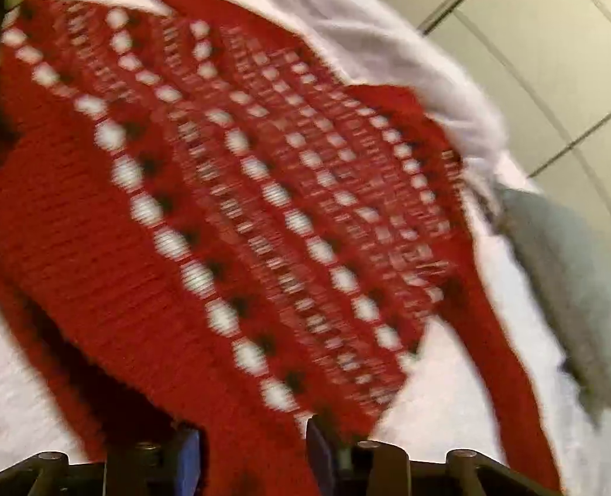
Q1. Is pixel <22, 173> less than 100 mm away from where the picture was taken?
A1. No.

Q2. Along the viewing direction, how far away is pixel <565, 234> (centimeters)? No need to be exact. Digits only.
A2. 72

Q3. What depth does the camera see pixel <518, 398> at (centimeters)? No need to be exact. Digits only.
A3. 40

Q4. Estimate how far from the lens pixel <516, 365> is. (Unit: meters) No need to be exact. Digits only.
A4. 0.43

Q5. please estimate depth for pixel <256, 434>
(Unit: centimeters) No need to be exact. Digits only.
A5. 20

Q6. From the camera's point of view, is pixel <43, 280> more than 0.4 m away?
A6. No.

